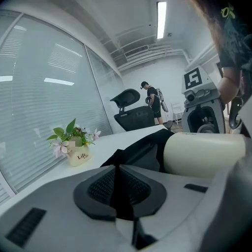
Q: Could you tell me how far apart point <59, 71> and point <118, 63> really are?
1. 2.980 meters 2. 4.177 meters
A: 1
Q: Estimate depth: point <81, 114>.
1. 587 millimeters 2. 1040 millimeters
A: 1
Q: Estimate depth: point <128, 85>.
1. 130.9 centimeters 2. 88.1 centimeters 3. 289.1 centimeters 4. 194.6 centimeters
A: 3
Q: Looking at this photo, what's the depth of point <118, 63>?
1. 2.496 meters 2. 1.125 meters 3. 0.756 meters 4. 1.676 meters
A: 1
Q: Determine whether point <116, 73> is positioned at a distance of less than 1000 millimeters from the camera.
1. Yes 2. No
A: 2
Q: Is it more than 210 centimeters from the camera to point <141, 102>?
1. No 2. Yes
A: 2
